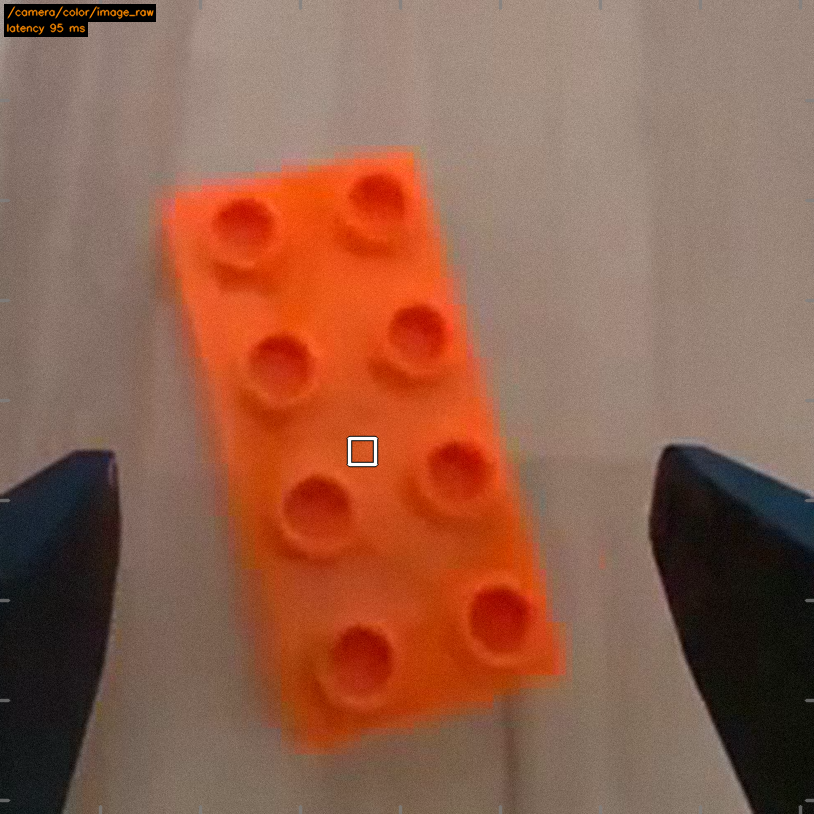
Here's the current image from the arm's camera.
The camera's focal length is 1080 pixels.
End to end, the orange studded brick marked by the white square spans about 6.0 centimetres.
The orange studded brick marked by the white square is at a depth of 11.3 centimetres.
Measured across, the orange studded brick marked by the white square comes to 2.9 centimetres.
